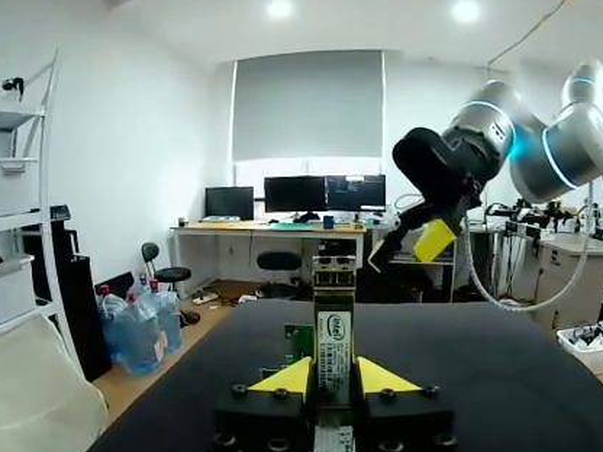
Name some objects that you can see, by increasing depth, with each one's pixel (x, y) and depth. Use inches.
clear plastic water bottle: [142, 352]; 58.1 in
clear plastic water bottle: [167, 304]; 67.8 in
black office chair: [170, 275]; 83.3 in
black office chair: [280, 261]; 85.9 in
black computer monitor: [345, 193]; 112.8 in
gray window blind: [310, 103]; 114.5 in
black computer monitor: [305, 193]; 115.2 in
black computer monitor: [238, 202]; 124.9 in

